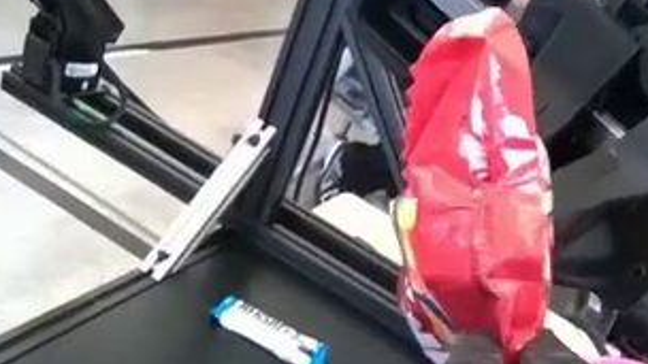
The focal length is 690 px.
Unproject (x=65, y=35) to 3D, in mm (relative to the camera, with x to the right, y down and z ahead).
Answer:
(-226, -129, 676)

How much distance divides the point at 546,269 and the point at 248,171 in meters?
0.50

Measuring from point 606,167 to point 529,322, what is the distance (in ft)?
0.22

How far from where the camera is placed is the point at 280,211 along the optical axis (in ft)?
2.12

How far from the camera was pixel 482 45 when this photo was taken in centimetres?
11.0

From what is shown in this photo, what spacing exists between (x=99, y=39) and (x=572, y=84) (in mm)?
603

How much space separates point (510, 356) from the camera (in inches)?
3.63

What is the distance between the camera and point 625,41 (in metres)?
0.17

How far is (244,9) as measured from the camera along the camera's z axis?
4489 mm

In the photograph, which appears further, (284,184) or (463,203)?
(284,184)

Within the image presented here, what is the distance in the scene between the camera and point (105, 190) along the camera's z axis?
215.9 centimetres

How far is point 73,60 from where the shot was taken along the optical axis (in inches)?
27.38

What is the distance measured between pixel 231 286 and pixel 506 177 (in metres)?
0.48

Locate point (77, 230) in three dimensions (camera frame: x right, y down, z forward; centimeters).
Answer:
(-63.9, 13.6, 194.4)

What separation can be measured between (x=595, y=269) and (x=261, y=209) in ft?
1.53

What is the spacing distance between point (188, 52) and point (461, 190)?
3554 millimetres

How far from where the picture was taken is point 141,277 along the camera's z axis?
1.765 ft

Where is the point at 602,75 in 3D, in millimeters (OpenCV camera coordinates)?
(68, -26, 163)

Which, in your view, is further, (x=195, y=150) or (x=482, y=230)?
(x=195, y=150)

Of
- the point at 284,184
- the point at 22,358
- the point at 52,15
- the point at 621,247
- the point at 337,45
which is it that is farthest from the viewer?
the point at 52,15

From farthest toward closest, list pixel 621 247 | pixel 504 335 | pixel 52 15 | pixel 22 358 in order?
pixel 52 15 > pixel 22 358 > pixel 621 247 > pixel 504 335

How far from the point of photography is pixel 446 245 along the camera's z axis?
104mm
